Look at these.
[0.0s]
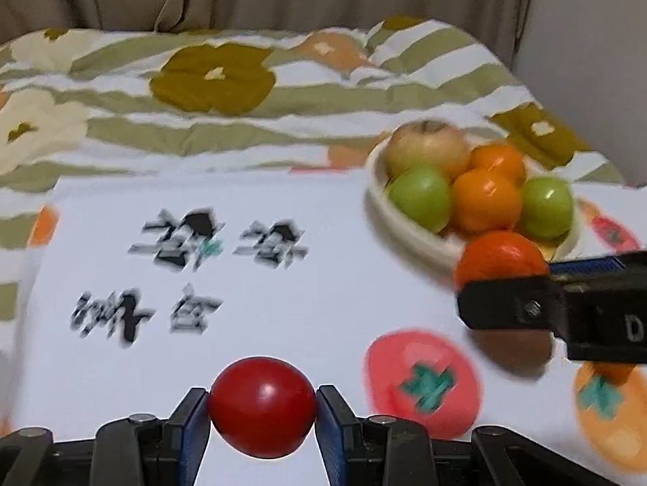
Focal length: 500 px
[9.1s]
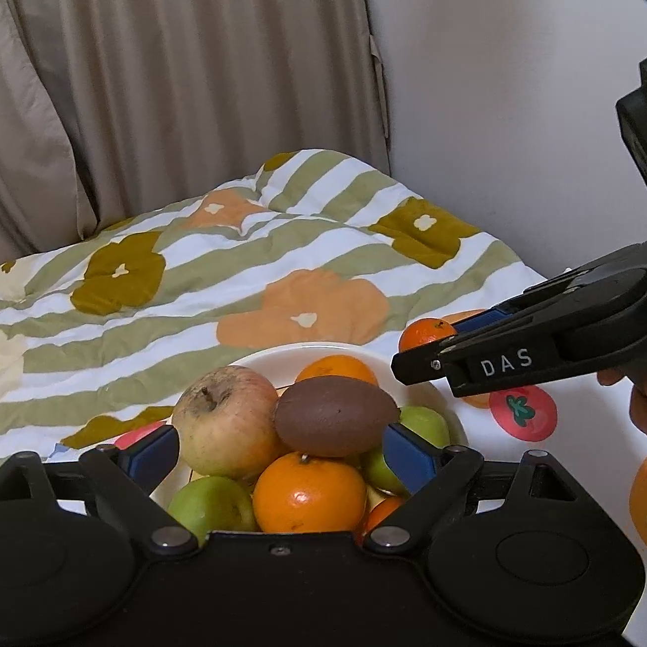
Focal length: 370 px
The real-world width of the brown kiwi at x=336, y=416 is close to 4.4cm.
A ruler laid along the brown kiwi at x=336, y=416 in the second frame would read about 6.4cm.
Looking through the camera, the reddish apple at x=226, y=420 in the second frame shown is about 20.4cm away.
